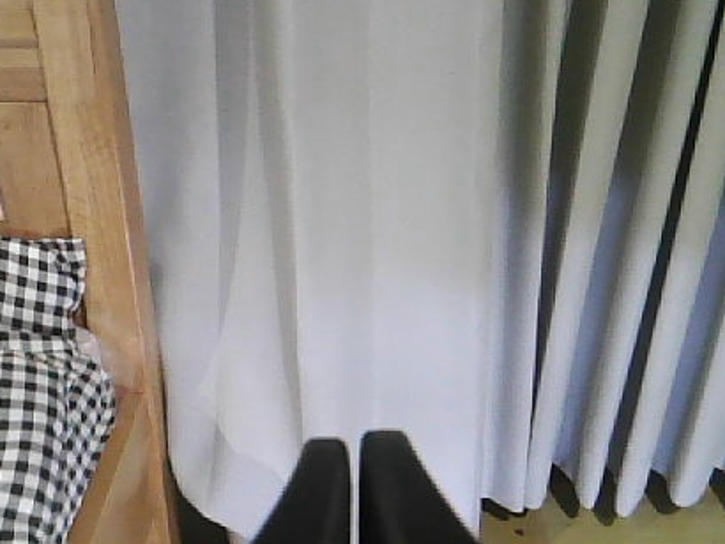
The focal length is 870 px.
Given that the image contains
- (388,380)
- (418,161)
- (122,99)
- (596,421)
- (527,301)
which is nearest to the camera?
(122,99)

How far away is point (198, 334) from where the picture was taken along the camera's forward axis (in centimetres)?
106.0

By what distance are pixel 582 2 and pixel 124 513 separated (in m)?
0.772

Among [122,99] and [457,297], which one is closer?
[122,99]

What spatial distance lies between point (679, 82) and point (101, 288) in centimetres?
70.4

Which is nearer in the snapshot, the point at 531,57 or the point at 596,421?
the point at 531,57

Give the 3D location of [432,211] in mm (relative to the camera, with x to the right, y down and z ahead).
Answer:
(80, -70, 1006)

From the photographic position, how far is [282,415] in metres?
1.073

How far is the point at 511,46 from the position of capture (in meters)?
1.014

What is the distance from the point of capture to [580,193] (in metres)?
1.106

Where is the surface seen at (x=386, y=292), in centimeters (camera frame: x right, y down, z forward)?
(2.9, 2.5, 104.3)

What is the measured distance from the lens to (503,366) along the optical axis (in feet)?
4.052

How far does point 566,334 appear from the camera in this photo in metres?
1.210

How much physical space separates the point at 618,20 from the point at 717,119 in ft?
0.573

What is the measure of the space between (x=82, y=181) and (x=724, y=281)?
0.856m

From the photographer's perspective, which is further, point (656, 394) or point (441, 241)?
point (656, 394)

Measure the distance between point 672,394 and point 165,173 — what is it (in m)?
0.814

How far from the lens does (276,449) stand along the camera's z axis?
3.558 feet

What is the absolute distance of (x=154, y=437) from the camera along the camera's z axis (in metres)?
1.051

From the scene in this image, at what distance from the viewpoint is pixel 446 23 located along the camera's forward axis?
0.927 metres

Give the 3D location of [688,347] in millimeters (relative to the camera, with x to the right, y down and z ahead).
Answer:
(469, 108, 1273)

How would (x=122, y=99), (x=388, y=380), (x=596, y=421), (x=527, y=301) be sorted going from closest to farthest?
1. (x=122, y=99)
2. (x=388, y=380)
3. (x=527, y=301)
4. (x=596, y=421)

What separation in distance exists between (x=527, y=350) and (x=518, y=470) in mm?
219
